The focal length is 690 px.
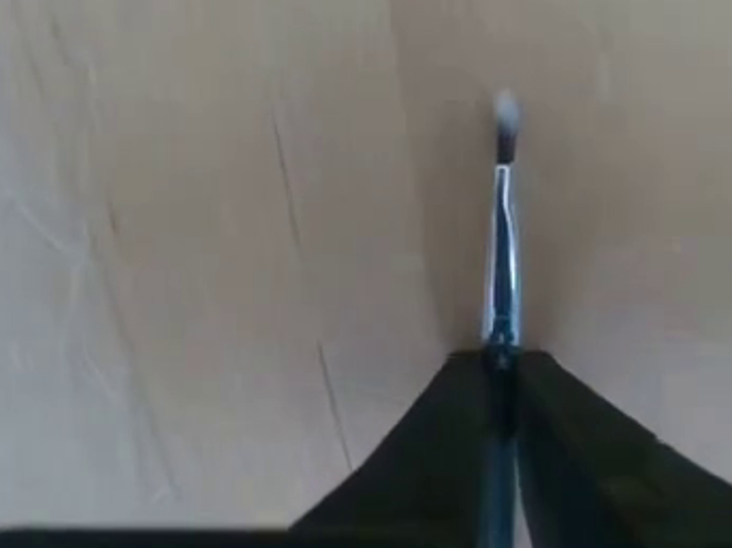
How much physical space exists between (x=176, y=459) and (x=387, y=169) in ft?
0.173

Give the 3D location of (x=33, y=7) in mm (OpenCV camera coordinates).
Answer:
(-37, -30, 81)

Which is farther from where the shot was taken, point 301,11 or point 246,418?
point 246,418

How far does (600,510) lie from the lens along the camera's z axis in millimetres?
66

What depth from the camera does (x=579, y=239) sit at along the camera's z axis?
89 millimetres

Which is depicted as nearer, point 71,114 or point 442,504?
point 442,504

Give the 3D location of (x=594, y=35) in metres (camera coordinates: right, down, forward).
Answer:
(0.027, -0.028, 0.080)

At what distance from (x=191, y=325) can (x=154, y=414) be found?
0.050 feet

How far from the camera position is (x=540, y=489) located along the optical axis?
3.40 inches

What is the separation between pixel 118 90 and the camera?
0.276ft

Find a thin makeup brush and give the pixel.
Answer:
(502, 237)

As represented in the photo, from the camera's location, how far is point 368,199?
88 mm

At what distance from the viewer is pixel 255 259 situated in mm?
91

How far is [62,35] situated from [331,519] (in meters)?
0.062

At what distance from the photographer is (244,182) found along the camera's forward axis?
88 millimetres

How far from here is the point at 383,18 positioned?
0.080 meters

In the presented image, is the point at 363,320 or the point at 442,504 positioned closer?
the point at 442,504

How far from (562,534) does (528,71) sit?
0.054m
